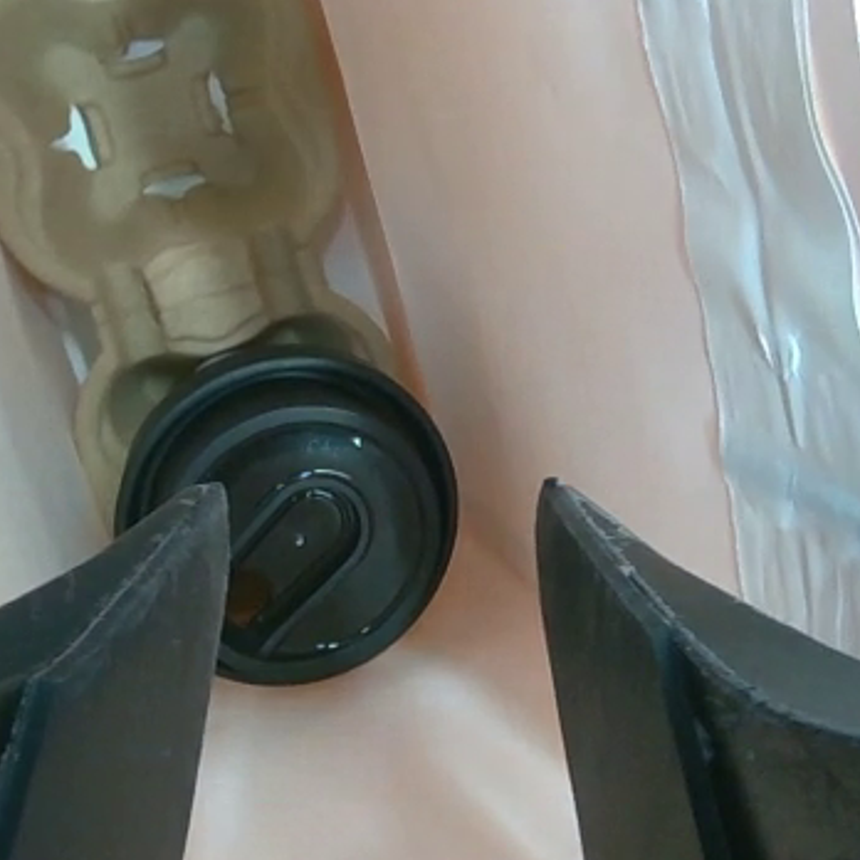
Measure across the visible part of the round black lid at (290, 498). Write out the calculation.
Physical span ≈ 8.4 cm
Endpoints: (198, 372), (394, 638)
Span in pixels = √((394 - 198)² + (638 - 372)²) = 330 px
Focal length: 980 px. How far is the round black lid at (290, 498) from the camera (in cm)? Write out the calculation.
Distance = focal length × physical span / span in pixels = 980 × 8.4 / 330 = 24.9 cm
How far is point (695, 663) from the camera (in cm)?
8.0
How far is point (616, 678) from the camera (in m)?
0.096
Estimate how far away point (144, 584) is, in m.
0.102
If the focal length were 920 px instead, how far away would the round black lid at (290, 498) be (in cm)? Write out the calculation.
Distance = focal length × physical span / span in pixels = 920 × 8.4 / 330 = 23.4 cm
